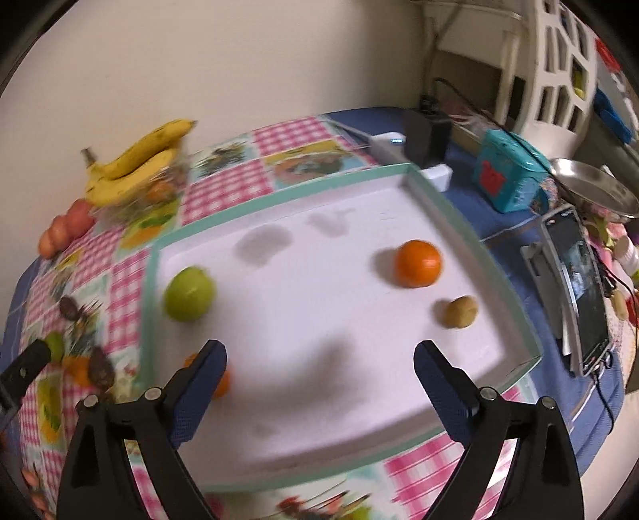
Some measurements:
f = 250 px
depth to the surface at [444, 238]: 0.21 meters
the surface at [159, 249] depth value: 0.22 meters
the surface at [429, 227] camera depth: 0.22 meters
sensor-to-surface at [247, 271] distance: 0.21 meters
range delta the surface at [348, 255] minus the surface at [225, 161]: -0.14 meters
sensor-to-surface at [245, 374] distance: 0.17 meters
